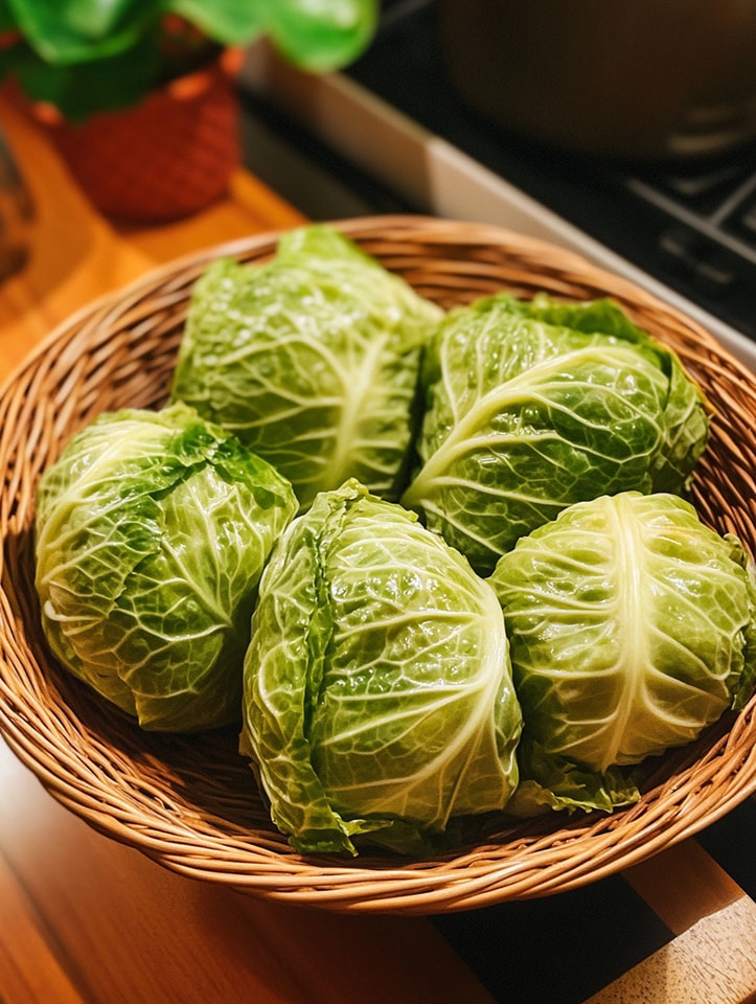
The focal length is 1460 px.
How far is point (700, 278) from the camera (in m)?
0.819
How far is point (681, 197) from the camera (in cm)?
84.7
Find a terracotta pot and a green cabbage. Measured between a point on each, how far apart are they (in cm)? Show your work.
Terracotta pot: pixel (157, 146), depth ≈ 91.0 cm
Green cabbage: pixel (374, 682), depth ≈ 61.0 cm
Offset across the image ≈ 32.6 cm
Depth offset = 91.0 - 61.0 = 30.0 cm
Distance = sqrt(offset across the image^2 + depth offset^2) = sqrt(32.6^2 + 30.0^2) = 44.3 cm
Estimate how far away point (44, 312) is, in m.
0.910
